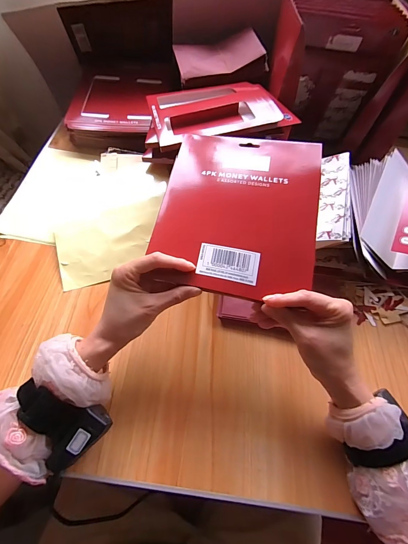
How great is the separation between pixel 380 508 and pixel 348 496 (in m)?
0.048

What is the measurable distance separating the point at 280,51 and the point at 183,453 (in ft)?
2.337

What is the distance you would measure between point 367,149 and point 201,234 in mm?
465

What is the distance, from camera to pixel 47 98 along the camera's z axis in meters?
0.885

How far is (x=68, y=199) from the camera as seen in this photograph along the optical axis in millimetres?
501

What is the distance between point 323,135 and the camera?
25.60 inches

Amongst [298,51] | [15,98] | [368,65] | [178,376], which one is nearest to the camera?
[178,376]

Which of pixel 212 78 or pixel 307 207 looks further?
pixel 212 78

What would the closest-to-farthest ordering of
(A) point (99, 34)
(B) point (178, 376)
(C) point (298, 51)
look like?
(B) point (178, 376), (C) point (298, 51), (A) point (99, 34)

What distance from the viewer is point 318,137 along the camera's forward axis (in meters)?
0.659

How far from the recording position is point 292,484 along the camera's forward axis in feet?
1.134

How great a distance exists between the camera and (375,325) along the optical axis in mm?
461

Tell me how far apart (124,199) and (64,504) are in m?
0.535

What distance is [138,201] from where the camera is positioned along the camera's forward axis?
0.504 metres

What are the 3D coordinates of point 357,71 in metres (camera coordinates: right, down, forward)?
(0.284, -0.374, 0.549)

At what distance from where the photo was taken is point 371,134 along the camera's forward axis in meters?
0.588

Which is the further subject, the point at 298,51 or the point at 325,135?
the point at 325,135

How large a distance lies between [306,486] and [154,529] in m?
0.276

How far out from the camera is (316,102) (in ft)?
1.963

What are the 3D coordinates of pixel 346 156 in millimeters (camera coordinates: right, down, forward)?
(235, -192, 493)

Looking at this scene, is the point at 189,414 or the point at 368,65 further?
the point at 368,65

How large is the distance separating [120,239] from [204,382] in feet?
0.845

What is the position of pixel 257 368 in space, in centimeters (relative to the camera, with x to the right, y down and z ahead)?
(7.2, 13.1, 41.1)
